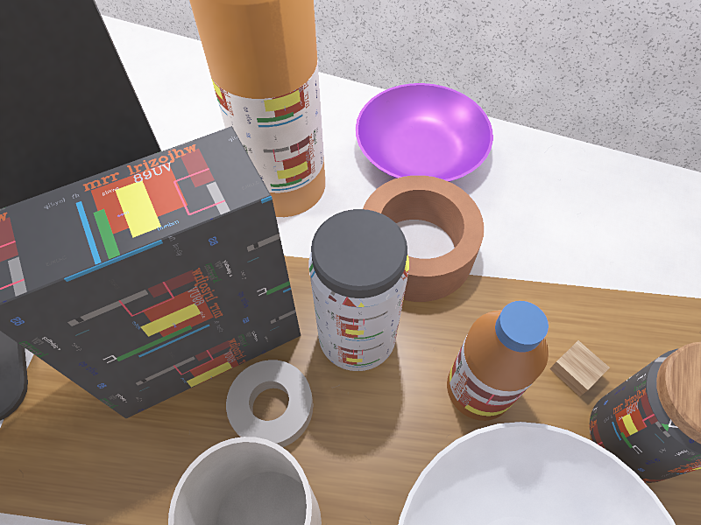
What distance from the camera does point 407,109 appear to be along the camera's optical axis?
23.54 inches

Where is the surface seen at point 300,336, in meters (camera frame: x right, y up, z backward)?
(-0.044, -0.066, -0.467)

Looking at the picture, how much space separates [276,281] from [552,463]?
0.242 metres

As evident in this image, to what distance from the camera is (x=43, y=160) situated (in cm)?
34.0

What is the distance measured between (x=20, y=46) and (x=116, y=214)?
10.0 centimetres

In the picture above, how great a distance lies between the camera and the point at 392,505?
1.301ft

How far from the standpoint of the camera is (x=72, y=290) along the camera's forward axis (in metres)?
0.278

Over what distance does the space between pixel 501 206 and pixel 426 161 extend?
94 mm

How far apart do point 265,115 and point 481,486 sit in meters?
0.330

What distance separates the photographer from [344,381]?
44.6cm

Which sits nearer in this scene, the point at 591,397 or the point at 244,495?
the point at 244,495

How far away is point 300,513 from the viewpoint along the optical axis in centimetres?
39.0

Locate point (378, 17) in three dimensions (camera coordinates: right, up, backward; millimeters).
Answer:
(42, 378, -806)

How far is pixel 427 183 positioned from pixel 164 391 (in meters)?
0.295

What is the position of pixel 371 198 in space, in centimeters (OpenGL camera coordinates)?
(1.9, 6.0, -48.6)

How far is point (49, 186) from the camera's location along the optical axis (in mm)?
359

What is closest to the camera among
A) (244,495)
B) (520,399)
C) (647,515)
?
(647,515)

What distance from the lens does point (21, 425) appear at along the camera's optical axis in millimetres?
427

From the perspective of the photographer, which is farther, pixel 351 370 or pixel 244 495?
pixel 351 370

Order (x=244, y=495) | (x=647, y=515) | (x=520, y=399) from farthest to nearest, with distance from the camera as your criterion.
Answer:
(x=520, y=399) > (x=244, y=495) > (x=647, y=515)

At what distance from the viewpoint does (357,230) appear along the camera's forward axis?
13.60 inches

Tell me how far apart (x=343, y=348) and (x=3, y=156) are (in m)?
0.261
